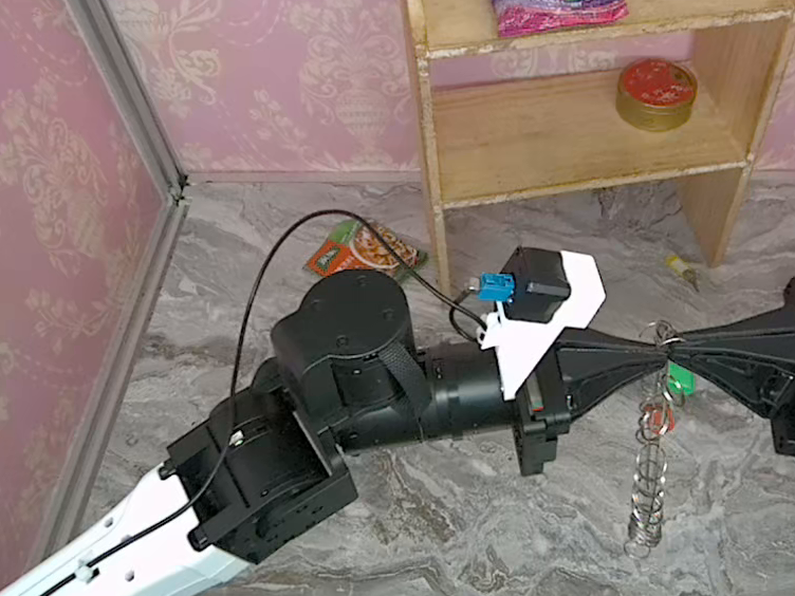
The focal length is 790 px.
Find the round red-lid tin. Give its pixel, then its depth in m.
(657, 96), 0.980 m
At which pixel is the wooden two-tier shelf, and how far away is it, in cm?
(659, 51), 109.1 cm
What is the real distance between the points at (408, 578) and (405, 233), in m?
0.498
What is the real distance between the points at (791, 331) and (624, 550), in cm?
48.3
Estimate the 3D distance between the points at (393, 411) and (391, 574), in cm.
47.5
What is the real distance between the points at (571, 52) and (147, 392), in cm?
72.1
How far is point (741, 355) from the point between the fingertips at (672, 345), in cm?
4.2
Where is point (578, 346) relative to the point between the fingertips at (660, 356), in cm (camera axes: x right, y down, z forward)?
-5.4, -1.0, -2.4
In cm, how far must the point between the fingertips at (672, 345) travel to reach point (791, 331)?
7.1
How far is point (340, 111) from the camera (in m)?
1.190
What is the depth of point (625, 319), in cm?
106.1
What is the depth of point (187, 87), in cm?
115.1
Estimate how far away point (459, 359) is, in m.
0.465
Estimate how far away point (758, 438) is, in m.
0.949
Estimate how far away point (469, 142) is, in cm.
98.0
